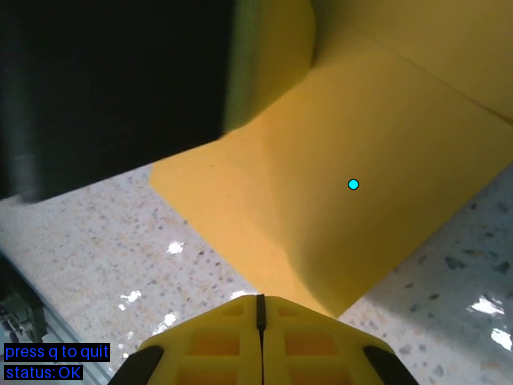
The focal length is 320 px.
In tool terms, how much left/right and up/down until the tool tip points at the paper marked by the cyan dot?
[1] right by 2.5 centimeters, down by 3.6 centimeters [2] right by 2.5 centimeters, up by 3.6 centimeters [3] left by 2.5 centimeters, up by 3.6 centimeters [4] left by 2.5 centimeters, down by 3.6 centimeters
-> 2
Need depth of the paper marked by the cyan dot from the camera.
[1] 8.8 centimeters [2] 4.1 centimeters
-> 1
